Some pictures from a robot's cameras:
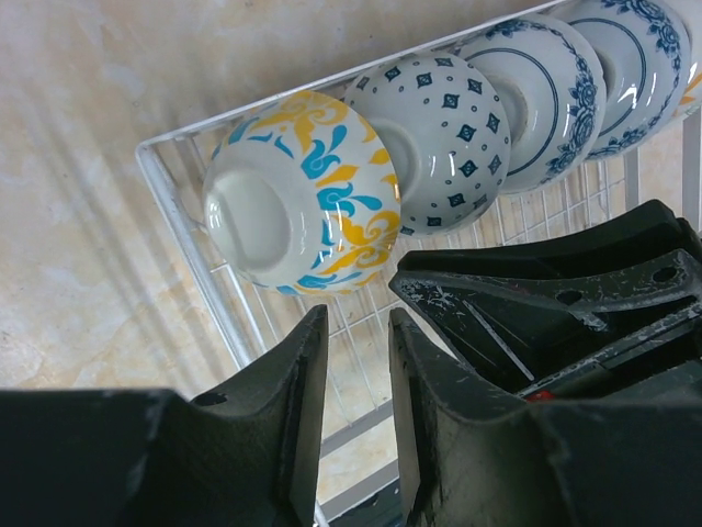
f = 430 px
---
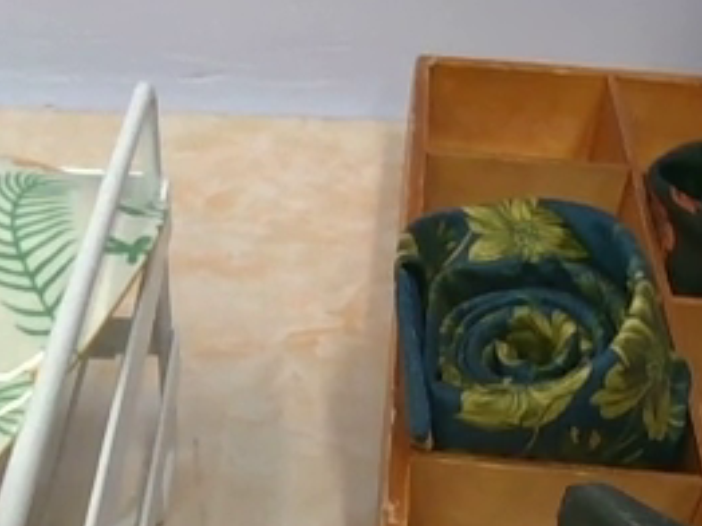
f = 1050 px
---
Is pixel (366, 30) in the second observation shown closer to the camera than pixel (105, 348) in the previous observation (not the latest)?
No.

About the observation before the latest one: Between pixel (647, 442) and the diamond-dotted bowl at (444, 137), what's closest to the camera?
Pixel (647, 442).

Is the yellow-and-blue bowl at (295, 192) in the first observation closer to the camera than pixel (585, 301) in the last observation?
Yes.

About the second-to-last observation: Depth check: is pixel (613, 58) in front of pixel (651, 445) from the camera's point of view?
No.

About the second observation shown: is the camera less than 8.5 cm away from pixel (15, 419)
No.

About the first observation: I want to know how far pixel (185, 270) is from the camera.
31.5 cm.

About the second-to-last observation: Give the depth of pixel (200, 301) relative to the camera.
32.5 cm.

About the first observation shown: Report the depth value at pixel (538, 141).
25.0 cm.

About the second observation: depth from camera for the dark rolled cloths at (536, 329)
33.2 cm.

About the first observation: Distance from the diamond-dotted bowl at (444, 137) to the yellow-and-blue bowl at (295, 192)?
8.3 cm.

